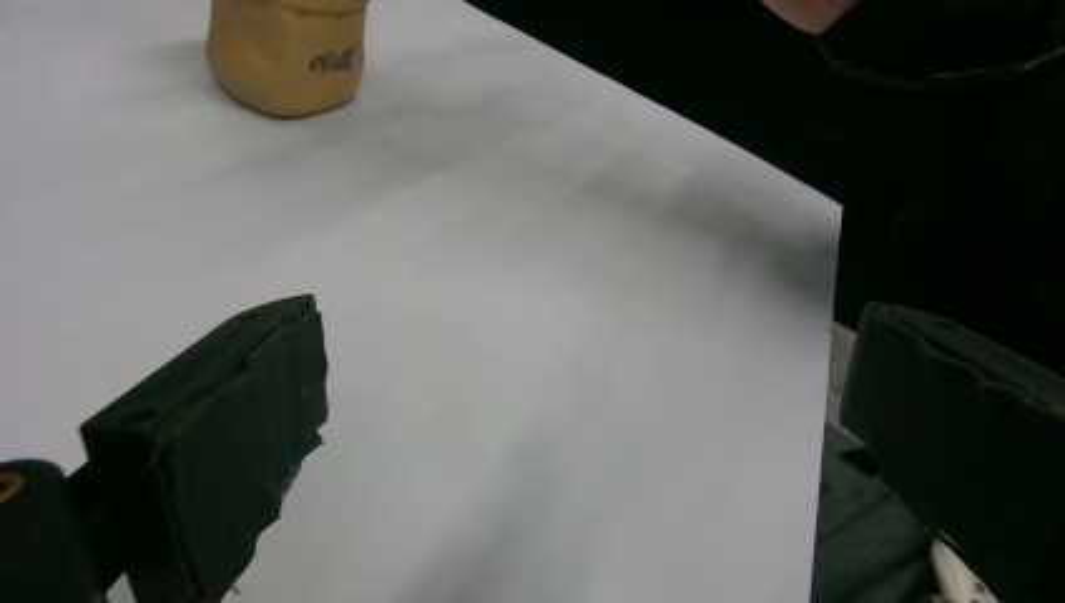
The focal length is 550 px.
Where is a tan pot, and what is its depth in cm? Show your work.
Position in the image: (287, 56)
Opposite edges: (209, 59), (362, 59)
Size in the image = 362 − 209 = 153 px
Physical size ≈ 8.0 cm
Depth = focal length × physical size ÷ size in the image = 550 × 8.0 ÷ 153 = 28.8 cm
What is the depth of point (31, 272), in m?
0.188
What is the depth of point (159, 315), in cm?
19.2
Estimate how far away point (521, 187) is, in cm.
33.2
